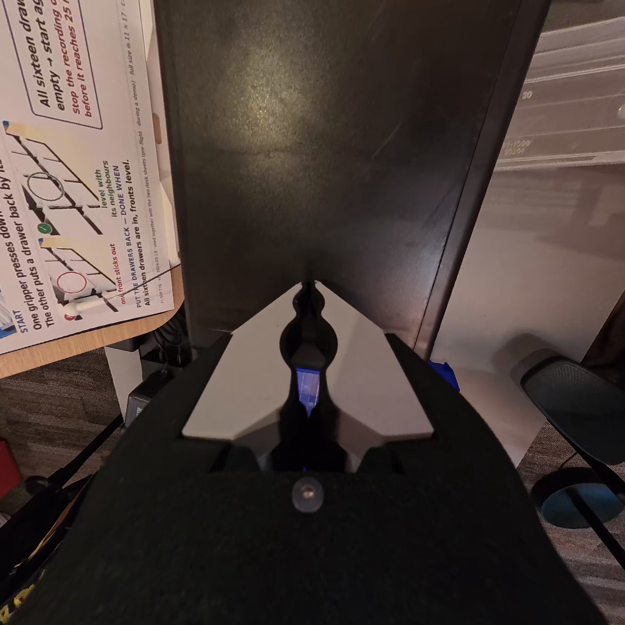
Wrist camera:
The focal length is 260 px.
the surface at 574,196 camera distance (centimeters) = 30.7
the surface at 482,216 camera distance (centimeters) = 32.3
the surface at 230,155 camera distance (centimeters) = 13.0
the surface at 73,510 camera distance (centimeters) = 92.3
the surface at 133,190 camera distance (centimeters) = 20.3
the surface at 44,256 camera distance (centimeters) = 17.7
